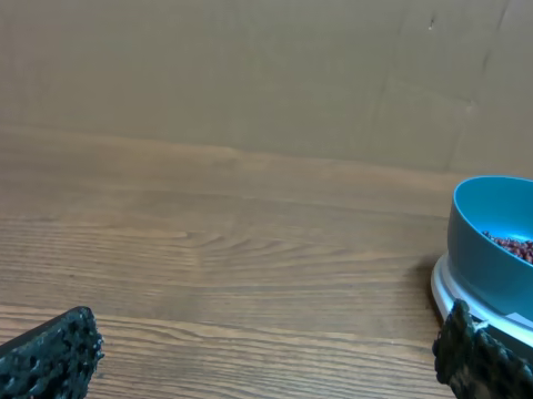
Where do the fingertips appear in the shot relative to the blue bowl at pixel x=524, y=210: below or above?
The fingertips appear below the blue bowl at pixel x=524, y=210 in the shot.
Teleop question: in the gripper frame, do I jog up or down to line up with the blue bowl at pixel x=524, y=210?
Shift down.
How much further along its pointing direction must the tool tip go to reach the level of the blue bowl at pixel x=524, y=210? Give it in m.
0.252 m in the pointing direction.
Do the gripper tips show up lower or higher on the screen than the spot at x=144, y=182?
The gripper tips are lower in the picture.
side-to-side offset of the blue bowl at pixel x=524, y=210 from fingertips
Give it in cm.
25.3 cm right, more or less.
